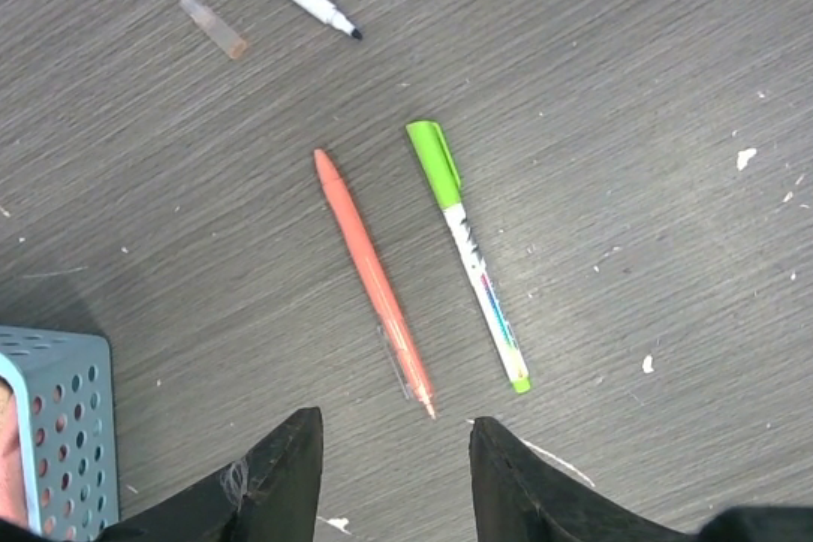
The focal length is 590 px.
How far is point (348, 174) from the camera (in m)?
0.285
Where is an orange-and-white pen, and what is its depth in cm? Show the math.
Location: (333, 186)
Edges: (318, 149), (434, 417)
Size in the image = √((434 − 318)² + (417 − 149)²) = 292 px
True size ≈ 14.5 cm
Depth = focal length × true size ÷ size in the image = 590 × 14.5 ÷ 292 = 29.3 cm
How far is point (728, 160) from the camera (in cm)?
27.2
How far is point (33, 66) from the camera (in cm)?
28.1
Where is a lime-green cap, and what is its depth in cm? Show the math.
Location: (425, 136)
Edges: (420, 121), (453, 204)
Size in the image = √((453 − 420)² + (204 − 121)²) = 89 px
True size ≈ 4.0 cm
Depth = focal length × true size ÷ size in the image = 590 × 4.0 ÷ 89 = 26.5 cm
